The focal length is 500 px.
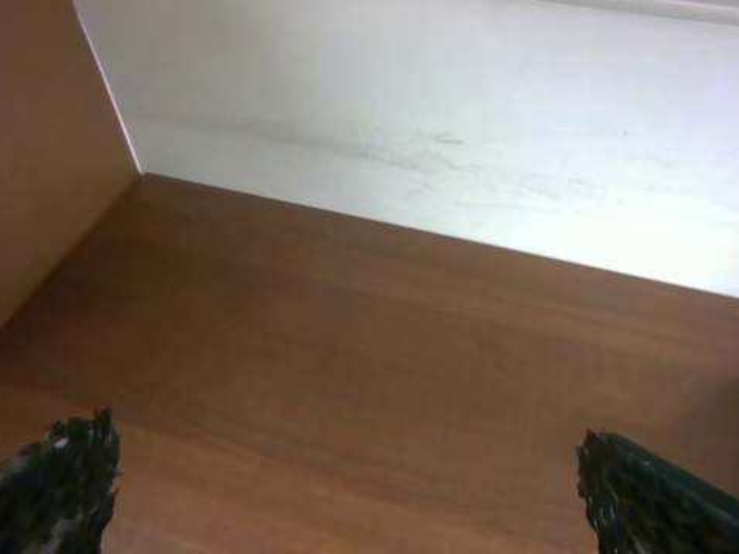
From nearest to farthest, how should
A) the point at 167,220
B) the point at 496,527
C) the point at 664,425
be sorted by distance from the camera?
1. the point at 496,527
2. the point at 664,425
3. the point at 167,220

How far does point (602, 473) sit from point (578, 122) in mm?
607

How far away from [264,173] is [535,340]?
0.487 meters

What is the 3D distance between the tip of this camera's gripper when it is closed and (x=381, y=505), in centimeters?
48.0

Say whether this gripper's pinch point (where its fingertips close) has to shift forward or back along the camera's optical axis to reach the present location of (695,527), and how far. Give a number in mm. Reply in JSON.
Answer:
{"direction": "back", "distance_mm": 24}

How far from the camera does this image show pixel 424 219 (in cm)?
79.4

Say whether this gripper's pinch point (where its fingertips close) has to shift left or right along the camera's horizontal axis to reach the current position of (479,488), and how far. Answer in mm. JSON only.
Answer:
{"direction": "right", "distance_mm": 123}

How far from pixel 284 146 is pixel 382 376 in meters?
0.379

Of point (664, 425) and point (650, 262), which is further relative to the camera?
point (650, 262)

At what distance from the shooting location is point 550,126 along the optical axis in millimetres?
631

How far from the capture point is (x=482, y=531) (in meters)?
0.516

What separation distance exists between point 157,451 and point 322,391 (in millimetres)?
197

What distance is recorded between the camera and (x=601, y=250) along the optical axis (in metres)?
0.748

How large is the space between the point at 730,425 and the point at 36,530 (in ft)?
2.429

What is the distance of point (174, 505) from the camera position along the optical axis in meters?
0.516

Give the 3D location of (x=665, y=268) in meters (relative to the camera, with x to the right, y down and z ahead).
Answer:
(0.438, -0.012, 0.743)

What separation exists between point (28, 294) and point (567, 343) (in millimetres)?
747

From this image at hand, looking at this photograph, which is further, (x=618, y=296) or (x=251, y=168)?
(x=251, y=168)

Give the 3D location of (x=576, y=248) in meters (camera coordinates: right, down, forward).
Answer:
(0.312, -0.043, 0.758)

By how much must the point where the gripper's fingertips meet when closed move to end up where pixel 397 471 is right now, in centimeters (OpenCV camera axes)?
(3.4, 18.1, 45.7)

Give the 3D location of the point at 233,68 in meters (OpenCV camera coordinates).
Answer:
(-0.188, -0.288, 0.685)

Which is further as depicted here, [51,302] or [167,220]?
[167,220]

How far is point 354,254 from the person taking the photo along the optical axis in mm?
769

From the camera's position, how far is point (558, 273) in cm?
76.6

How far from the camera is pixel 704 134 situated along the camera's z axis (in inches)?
23.22

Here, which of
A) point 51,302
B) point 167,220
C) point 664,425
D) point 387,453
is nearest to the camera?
point 387,453

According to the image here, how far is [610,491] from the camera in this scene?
9.5 centimetres
